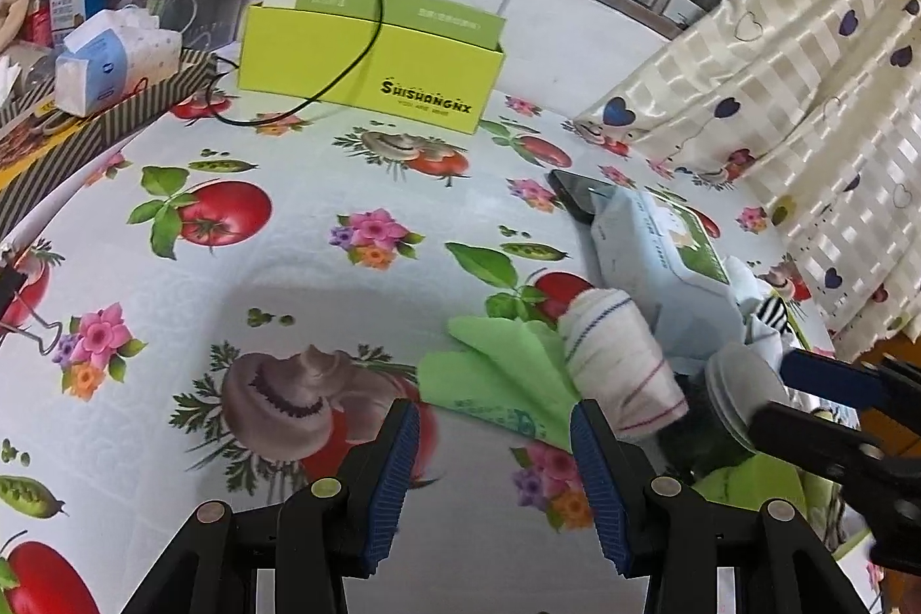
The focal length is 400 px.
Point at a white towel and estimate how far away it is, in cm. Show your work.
Position in the image: (619, 368)
Edge pixels: (576, 386), (656, 341)
Size in the image = √((656 - 576)² + (386 - 341)²) = 92 px
Physical size ≈ 4.6 cm
Depth = focal length × physical size / size in the image = 400 × 4.6 / 92 = 20.0 cm
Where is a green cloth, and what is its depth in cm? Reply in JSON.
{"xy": [510, 380], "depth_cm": 19.9}
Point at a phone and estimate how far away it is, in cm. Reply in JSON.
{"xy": [572, 187], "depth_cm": 37.0}
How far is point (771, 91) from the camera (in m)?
0.42
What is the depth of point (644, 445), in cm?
21.1
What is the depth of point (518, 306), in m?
0.25
